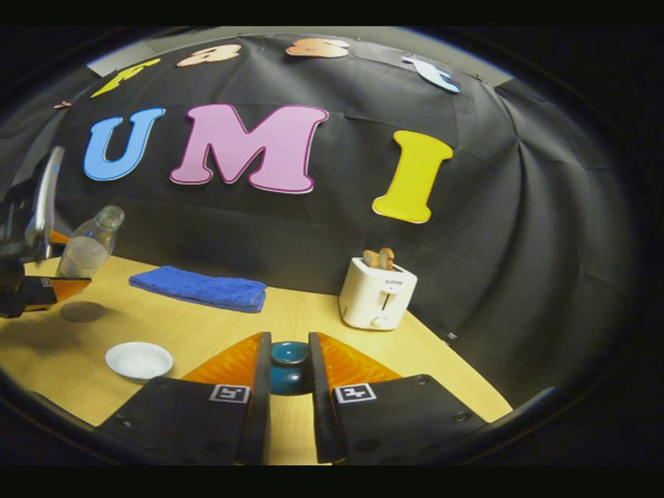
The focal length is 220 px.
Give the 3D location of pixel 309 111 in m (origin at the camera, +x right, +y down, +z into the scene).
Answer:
(-0.031, -0.389, 0.426)

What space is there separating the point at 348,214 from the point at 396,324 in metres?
0.322

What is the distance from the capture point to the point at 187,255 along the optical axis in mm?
518

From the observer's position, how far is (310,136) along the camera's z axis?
0.454 metres

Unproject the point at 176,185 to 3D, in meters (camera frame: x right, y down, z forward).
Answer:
(-0.395, -0.204, 0.438)

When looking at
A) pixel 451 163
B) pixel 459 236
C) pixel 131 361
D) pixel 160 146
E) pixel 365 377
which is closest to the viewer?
pixel 365 377

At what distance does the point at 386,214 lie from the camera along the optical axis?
0.557 m

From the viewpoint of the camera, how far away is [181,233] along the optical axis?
492 millimetres

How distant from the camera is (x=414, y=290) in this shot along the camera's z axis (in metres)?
0.645

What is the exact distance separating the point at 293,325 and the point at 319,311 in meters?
0.105

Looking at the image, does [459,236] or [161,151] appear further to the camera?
[459,236]

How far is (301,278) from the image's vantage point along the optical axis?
596 mm

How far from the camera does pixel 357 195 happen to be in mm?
530

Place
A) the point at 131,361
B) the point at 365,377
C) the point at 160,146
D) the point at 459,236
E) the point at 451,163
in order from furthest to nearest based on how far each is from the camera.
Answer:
the point at 459,236
the point at 451,163
the point at 160,146
the point at 131,361
the point at 365,377

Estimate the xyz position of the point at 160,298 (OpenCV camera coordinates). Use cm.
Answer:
(-37.2, 12.2, 35.4)

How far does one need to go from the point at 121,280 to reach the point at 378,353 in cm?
64.6

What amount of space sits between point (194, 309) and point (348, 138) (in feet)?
1.879

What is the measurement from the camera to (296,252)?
0.566m

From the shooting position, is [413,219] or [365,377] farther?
[413,219]

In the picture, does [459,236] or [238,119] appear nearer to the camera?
[238,119]

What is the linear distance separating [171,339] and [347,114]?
66.5 cm

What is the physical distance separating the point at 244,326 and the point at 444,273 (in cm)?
61.0

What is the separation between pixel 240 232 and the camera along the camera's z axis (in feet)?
1.710
